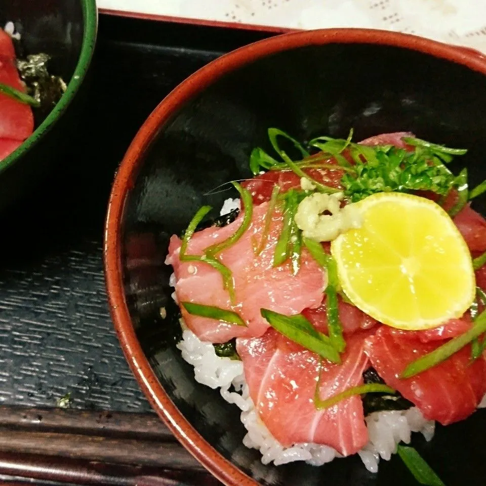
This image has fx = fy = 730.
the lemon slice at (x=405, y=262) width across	0.05 meters
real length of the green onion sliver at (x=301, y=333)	0.03 meters
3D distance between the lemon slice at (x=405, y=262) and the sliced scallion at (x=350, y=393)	0.04 meters
